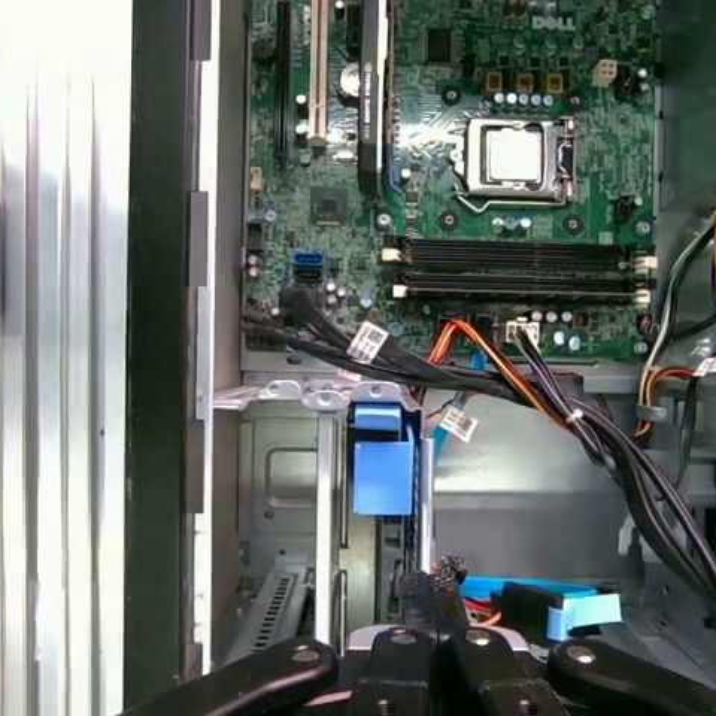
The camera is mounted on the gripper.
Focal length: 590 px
the blue latch at (385, 458) how wide
I need it in mm. Leave out the unit. Answer: 22
The length of the blue latch at (385, 458) is what in mm? Leave out the unit. Answer: 40
Quick check: how far is the motherboard at (451, 152) from the blue latch at (385, 458) in mm? Leave out the unit. Answer: 214
